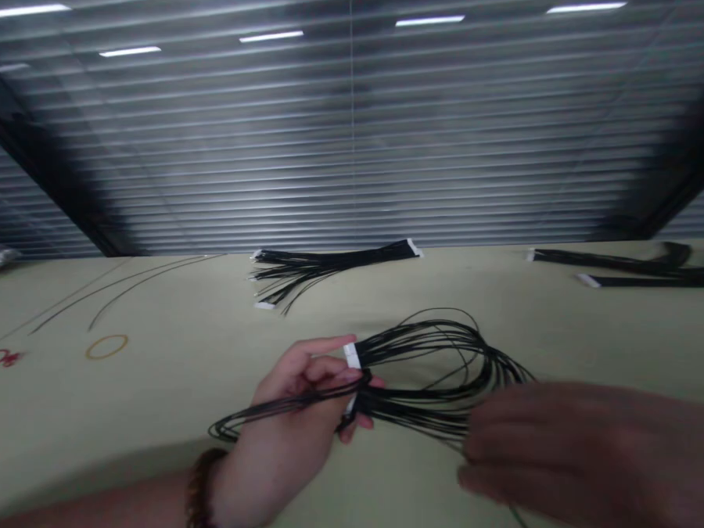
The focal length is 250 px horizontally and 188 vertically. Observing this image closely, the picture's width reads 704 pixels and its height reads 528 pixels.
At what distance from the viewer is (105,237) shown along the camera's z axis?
0.458 meters

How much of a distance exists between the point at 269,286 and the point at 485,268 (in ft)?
1.185

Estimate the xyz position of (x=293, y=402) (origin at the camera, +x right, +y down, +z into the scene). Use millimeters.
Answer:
(-38, 116, 150)

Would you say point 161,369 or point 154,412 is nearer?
point 154,412

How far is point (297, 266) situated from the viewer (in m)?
0.444

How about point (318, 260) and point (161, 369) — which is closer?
point (161, 369)

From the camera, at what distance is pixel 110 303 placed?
0.338m

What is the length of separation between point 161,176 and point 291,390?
1.675 feet

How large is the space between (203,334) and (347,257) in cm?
28.9

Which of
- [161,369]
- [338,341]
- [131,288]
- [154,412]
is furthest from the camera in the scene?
[131,288]

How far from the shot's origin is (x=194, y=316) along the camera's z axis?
316 millimetres

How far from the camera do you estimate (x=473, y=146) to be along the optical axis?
16.53 inches

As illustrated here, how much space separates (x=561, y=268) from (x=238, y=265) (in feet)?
1.779

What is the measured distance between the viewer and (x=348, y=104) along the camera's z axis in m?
0.372

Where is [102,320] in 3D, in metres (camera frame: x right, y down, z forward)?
(-0.352, 0.107, 0.304)

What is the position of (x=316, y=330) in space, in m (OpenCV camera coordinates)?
(-0.047, 0.112, 0.305)

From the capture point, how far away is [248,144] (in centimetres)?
39.6

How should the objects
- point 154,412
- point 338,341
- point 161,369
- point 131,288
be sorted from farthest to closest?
point 131,288 > point 161,369 > point 154,412 > point 338,341

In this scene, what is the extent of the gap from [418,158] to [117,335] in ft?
1.841

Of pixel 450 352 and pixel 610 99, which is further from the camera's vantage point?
pixel 610 99

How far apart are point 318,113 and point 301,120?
0.095ft

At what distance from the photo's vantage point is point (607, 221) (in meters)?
0.559

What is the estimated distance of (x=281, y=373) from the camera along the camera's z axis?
16.5 centimetres
